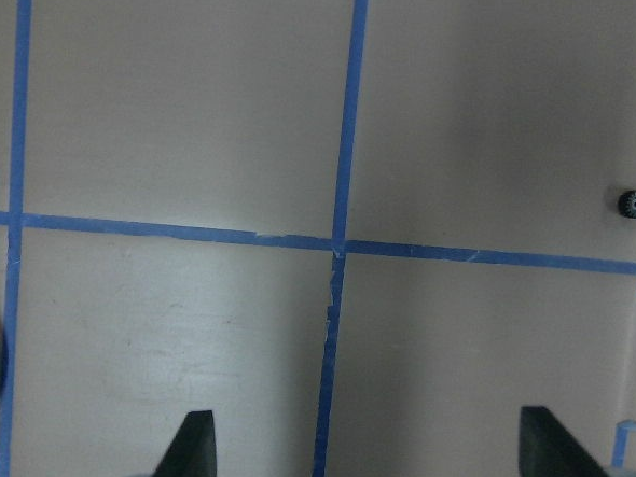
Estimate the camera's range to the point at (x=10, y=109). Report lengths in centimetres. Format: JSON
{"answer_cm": 36.6}

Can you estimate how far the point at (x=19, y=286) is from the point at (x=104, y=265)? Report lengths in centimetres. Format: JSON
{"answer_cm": 6.5}

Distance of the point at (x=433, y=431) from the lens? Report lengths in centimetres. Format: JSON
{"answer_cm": 39.2}

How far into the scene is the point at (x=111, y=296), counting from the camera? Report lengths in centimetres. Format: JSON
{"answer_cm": 37.8}

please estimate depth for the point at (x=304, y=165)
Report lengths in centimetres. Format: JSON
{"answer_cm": 37.4}

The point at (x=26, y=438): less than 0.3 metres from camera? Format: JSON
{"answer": false}

